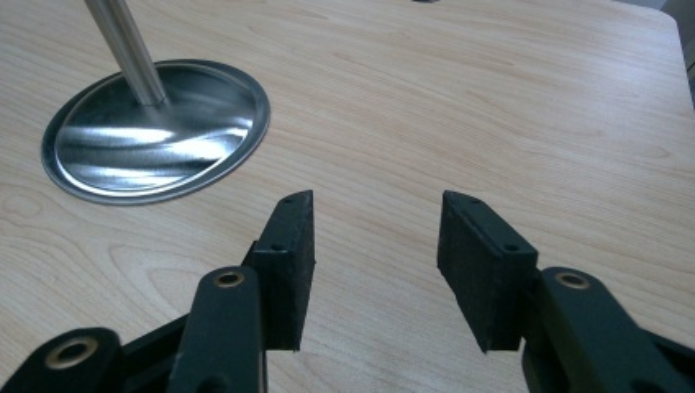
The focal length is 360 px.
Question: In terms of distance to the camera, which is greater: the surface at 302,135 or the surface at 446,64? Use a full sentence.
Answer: Given the surface at 302,135 and the surface at 446,64, the farther one from the lens is the surface at 446,64.

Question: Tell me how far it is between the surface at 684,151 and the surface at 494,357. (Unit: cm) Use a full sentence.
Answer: The 3D distance between the surface at 684,151 and the surface at 494,357 comes to 21.2cm.

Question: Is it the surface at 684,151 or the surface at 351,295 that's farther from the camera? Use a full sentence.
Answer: Depth comparison of the surface at 684,151 and the surface at 351,295: the farther is the surface at 684,151.

